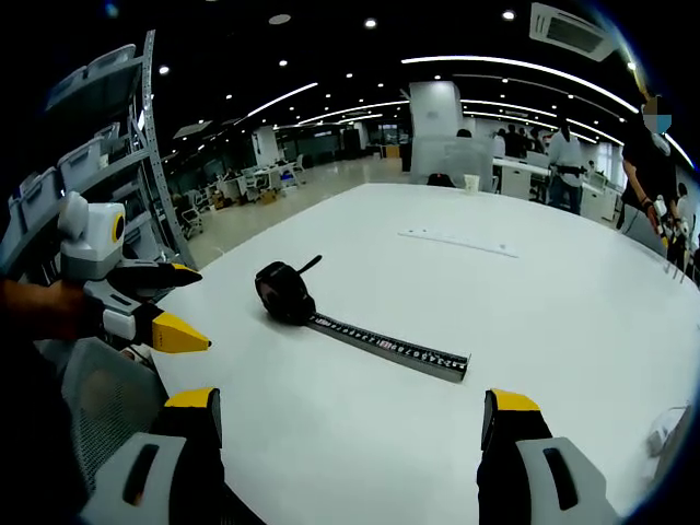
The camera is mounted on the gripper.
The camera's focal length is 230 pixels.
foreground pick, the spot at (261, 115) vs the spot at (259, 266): the spot at (259, 266)
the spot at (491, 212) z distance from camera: 0.612 metres
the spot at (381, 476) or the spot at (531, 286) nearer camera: the spot at (381, 476)
